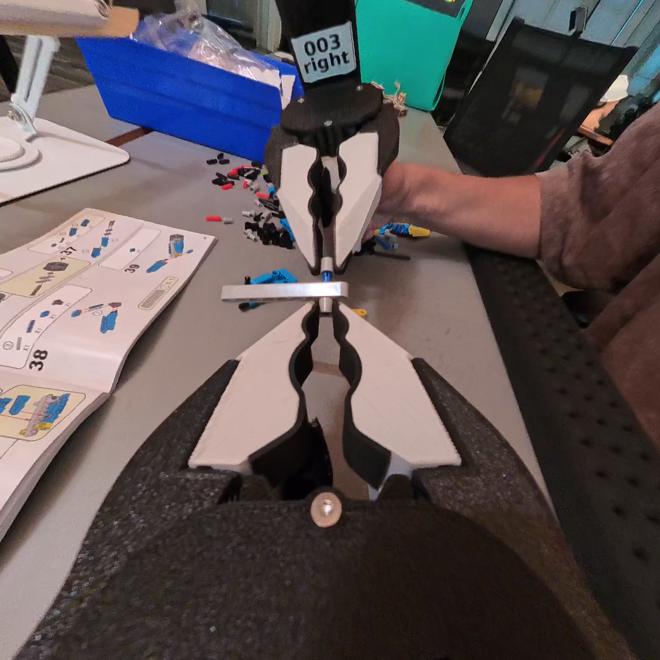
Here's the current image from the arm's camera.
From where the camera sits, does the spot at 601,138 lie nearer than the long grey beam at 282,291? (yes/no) no
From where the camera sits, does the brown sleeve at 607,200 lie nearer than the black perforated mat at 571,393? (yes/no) no
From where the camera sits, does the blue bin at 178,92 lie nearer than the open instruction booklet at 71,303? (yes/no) no
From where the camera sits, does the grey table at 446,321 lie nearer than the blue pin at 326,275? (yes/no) no
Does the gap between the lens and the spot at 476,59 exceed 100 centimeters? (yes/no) yes
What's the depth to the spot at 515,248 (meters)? 0.349 meters
